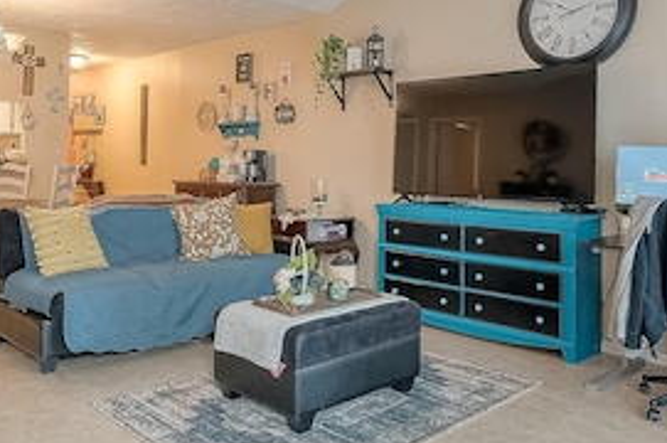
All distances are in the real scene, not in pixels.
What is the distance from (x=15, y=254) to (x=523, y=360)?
2.95m

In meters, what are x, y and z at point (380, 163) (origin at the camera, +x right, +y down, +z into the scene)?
(0.35, -0.48, 5.22)

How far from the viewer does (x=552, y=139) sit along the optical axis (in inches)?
160

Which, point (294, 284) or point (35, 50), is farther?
point (35, 50)

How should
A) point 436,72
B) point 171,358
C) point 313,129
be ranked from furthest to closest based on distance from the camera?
point 313,129, point 436,72, point 171,358

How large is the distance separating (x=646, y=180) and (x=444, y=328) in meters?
1.58

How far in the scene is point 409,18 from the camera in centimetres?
491

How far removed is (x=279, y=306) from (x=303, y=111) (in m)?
3.07

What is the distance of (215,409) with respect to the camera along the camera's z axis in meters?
2.98

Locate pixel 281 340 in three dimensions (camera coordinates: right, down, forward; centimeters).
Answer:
(-22, 48, 277)

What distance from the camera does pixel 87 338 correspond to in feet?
11.1

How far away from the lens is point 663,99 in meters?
3.79

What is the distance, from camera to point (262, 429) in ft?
9.20

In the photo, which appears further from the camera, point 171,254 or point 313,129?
point 313,129

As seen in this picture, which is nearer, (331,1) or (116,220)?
(116,220)

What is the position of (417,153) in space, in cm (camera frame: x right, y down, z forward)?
(59, -51, 477)

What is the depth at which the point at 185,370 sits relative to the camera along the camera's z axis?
11.5ft

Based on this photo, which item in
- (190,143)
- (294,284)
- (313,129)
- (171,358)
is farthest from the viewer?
(190,143)

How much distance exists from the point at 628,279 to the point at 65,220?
2940mm

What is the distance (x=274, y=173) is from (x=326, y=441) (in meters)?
3.63

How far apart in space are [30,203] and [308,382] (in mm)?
3471

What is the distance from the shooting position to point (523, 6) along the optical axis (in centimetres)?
422

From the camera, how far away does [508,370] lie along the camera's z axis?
12.2 ft
